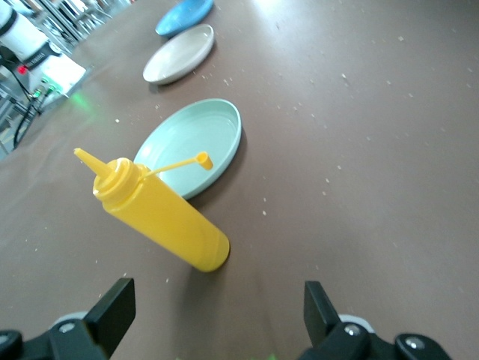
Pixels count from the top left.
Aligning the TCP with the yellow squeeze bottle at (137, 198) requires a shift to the left.
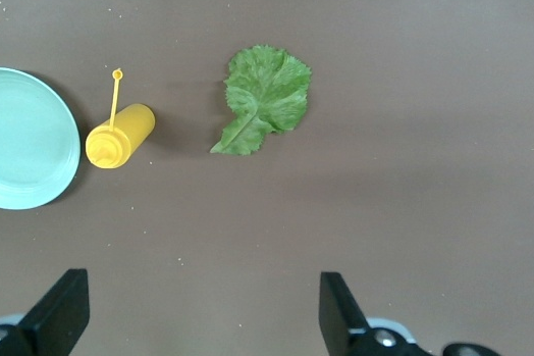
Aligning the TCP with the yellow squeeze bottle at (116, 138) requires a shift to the left.
